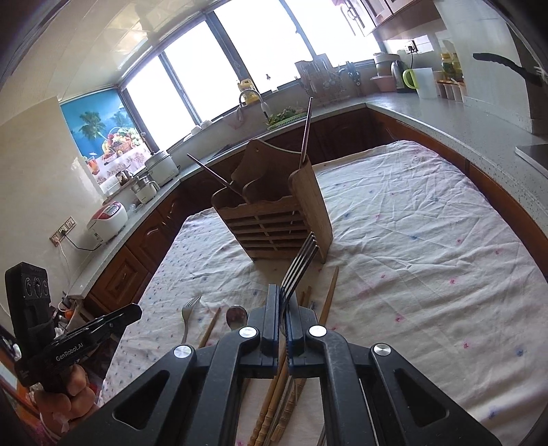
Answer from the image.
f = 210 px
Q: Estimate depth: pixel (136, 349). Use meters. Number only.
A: 0.311
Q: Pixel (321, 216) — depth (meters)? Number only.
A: 0.298
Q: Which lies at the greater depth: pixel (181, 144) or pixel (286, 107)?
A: pixel (181, 144)
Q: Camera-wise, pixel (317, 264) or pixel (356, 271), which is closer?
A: pixel (356, 271)
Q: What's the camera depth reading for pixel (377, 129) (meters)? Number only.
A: 0.981
